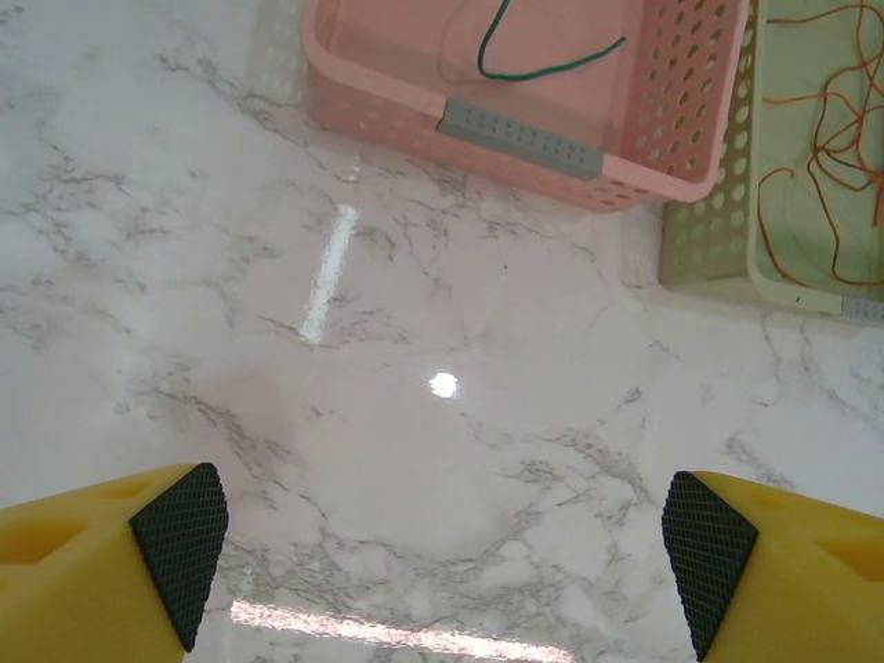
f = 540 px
Need to align with the pink basket at (622, 131): what's my horizontal and vertical correction? Roughly is fine. Answer in a sentence.
Answer: Lining up the fingers on the pink basket at (622, 131) means moving them 11 centimetres right and 2 centimetres up.
Guess how far the pink basket at (622, 131) is from the lens. Roughly is fine. Answer in a sentence.
Answer: The depth of the pink basket at (622, 131) is 35 centimetres.
Which direction, left or right, aligns the end effector with the pale green plastic basket at (713, 256)? Answer in a sentence.
Answer: The lateral correction needed for the pale green plastic basket at (713, 256) is to the right.
